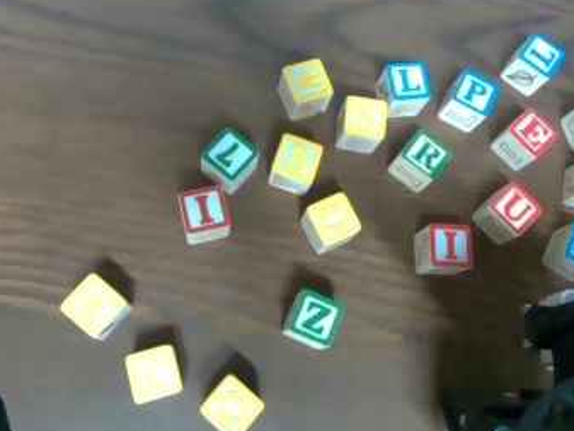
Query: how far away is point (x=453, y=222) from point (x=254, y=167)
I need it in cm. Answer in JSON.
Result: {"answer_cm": 15.6}
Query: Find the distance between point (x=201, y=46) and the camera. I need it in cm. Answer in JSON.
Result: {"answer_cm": 43.6}
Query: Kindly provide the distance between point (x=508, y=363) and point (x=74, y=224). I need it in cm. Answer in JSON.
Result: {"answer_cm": 32.6}
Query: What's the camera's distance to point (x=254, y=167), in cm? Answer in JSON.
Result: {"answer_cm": 40.3}
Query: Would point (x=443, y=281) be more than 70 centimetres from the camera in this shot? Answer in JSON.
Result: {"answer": false}
